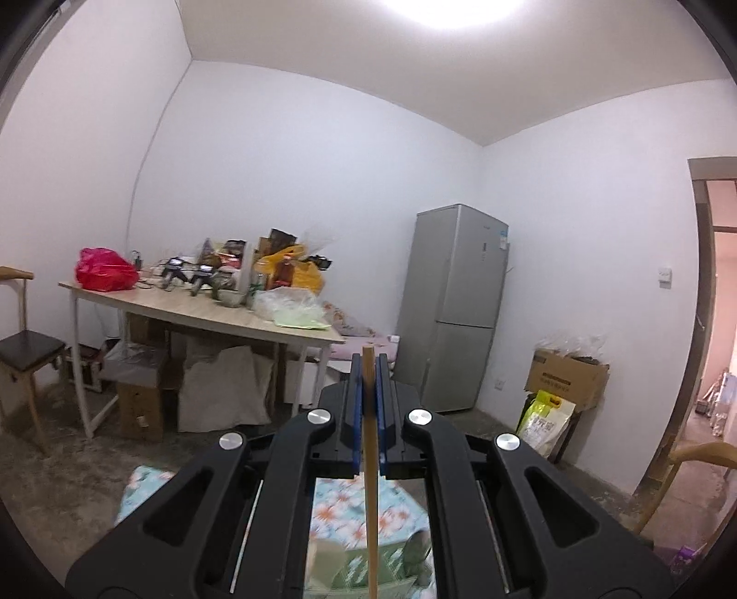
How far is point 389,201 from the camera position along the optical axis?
2439 millimetres

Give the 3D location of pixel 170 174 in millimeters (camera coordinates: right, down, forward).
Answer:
(-1660, -986, 1765)

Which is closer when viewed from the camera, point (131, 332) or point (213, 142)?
point (131, 332)

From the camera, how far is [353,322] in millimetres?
2282

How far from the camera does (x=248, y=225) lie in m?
2.032

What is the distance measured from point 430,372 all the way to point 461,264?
0.829 m

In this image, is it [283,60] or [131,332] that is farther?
[283,60]

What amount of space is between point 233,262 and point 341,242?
927 mm

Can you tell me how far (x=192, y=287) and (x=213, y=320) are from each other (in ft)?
1.480

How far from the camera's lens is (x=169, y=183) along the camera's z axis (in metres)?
1.769

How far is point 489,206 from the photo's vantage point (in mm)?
2585

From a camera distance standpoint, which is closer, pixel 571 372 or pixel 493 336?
pixel 571 372

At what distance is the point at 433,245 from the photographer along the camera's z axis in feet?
7.255

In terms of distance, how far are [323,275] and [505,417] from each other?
75.39 inches

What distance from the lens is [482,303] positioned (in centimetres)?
213.0

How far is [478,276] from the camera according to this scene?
2.083 meters

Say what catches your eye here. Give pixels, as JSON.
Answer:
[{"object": "single chopstick", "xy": [370, 460]}]

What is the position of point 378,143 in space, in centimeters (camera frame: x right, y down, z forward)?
(7.2, -139.5, 237.3)
